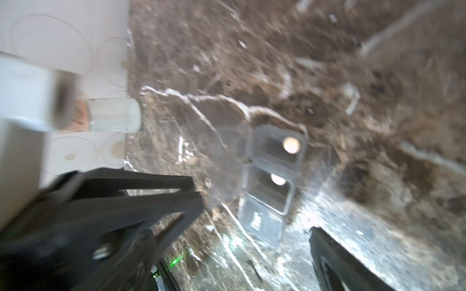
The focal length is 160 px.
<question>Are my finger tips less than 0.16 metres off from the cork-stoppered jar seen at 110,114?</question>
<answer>No.</answer>
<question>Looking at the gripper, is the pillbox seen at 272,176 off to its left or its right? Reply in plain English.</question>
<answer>To grasp the pillbox seen at 272,176, the jaws have to slide right.</answer>
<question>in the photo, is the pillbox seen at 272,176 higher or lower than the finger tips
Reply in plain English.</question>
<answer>In the photo, the pillbox seen at 272,176 appears higher than the finger tips.</answer>
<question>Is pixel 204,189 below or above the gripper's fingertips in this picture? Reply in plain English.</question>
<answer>Pixel 204,189 appears above the gripper's fingertips in the picture.</answer>
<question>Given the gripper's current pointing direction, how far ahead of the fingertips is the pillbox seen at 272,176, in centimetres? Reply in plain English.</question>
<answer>Only counting the approach direction, the pillbox seen at 272,176 is forward of the fingertip plane by 5.3 centimetres.</answer>
